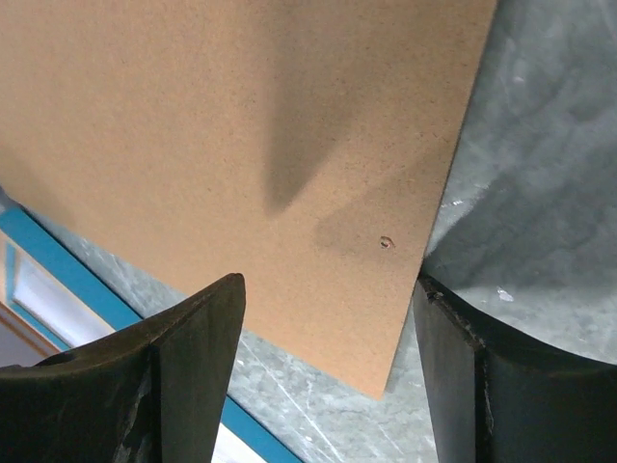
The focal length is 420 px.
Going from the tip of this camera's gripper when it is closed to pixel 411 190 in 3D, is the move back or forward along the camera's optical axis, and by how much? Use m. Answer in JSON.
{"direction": "back", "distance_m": 0.027}

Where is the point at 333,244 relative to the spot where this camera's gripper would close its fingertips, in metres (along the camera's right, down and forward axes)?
(0.002, -0.013, 0.007)

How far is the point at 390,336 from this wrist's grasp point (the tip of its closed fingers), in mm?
46

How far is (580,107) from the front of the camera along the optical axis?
86 mm

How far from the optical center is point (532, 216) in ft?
0.355

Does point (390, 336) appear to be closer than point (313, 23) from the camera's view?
No

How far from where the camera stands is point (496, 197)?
111 millimetres

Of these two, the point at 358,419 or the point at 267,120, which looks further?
the point at 358,419

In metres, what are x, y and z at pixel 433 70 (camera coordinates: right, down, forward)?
(0.030, -0.038, 0.097)

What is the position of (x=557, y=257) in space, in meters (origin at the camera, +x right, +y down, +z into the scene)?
(0.070, 0.007, 0.112)

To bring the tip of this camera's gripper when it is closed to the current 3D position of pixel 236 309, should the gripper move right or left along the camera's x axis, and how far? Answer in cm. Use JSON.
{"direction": "left", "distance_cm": 3.1}

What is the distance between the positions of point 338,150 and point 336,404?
192mm

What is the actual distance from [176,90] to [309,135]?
5.5cm

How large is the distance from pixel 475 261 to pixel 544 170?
1.56 inches

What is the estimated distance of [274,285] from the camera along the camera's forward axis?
199 millimetres

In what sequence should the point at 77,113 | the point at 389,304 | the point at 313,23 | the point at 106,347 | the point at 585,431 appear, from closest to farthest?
the point at 585,431, the point at 106,347, the point at 313,23, the point at 389,304, the point at 77,113

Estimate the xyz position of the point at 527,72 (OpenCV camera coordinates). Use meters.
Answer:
(0.048, -0.035, 0.088)

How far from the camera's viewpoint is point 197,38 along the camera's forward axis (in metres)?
0.131

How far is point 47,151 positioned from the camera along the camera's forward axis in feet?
0.807

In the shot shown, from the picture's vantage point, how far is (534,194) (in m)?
0.104

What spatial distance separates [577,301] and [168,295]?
255 millimetres

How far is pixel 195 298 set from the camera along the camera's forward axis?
0.391 ft

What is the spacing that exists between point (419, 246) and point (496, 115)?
5.1 cm

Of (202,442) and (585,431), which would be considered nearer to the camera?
(585,431)

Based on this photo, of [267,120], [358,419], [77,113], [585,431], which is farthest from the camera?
[358,419]

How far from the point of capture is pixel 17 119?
0.241 metres

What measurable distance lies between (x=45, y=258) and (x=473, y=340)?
36.2 cm
